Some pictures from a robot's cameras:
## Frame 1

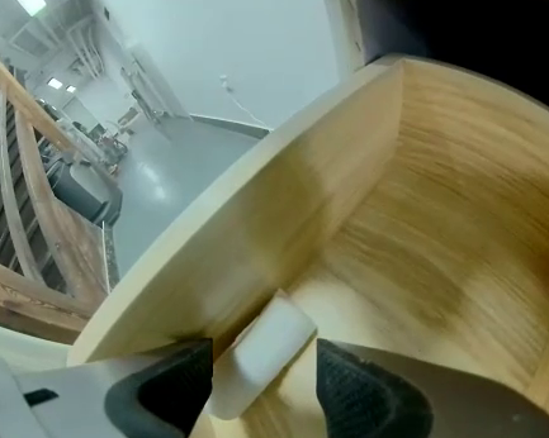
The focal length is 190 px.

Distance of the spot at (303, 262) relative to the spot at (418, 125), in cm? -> The distance is about 14.6 cm.
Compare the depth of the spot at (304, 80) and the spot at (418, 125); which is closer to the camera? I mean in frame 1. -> It's the spot at (418, 125).
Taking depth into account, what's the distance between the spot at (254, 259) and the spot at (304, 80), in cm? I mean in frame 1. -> It's about 86.5 cm.
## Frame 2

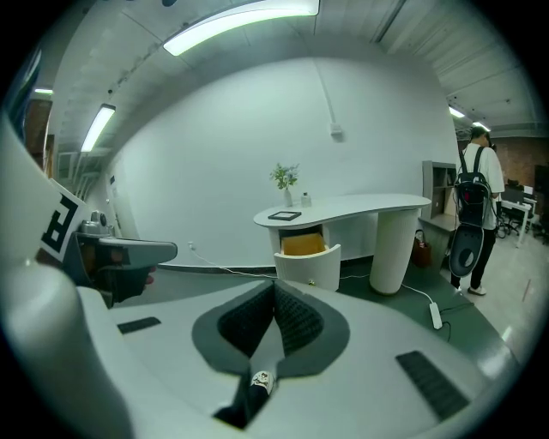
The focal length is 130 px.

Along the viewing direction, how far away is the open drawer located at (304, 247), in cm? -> Approximately 75.5 cm.
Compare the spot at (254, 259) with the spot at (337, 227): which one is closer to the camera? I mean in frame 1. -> The spot at (254, 259) is the nearer one.
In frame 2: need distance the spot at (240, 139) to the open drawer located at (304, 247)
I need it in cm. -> About 106.6 cm, straight-line.
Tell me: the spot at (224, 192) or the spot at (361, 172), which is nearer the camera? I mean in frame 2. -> The spot at (361, 172) is nearer.
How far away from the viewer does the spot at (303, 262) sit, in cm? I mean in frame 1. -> Its depth is about 14.0 cm.
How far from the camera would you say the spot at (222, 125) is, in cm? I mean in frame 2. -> Somewhere near 103.7 cm.
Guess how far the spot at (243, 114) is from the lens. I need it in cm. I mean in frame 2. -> Around 98.7 cm.
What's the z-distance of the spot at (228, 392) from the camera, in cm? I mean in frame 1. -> About 9.4 cm.
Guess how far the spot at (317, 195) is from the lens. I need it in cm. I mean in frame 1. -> Roughly 10.6 cm.
